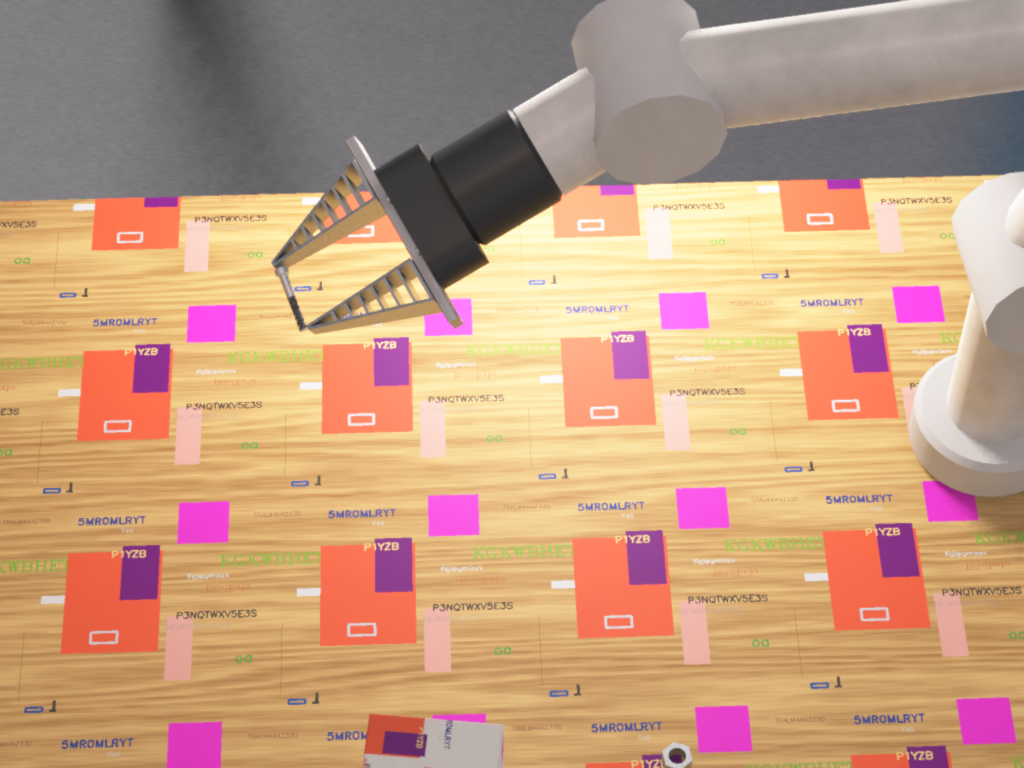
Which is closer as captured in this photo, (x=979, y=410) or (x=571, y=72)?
(x=979, y=410)

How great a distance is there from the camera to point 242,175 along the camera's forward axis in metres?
2.97

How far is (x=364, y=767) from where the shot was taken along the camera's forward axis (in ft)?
4.16

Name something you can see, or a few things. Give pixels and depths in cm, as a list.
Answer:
- nut (677, 751): 151.6 cm

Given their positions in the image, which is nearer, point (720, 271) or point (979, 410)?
point (979, 410)

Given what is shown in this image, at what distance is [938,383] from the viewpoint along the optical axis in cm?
163.6

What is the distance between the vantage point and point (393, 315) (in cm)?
142.0

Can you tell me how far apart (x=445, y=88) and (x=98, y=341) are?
4.598ft

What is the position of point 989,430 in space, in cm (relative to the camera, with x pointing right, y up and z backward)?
(29.6, -2.9, -159.9)

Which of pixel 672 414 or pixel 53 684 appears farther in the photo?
pixel 672 414

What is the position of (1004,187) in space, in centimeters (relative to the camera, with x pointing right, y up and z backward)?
(28.6, 11.4, -149.7)

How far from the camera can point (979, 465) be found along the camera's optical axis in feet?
5.25

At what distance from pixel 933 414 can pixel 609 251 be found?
258mm

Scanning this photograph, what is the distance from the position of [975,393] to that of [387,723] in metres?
0.48

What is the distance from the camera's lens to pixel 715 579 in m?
1.59

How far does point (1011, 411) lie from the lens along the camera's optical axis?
158.3cm

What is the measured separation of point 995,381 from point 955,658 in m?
0.17

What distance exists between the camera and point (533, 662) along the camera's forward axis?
155.6 cm
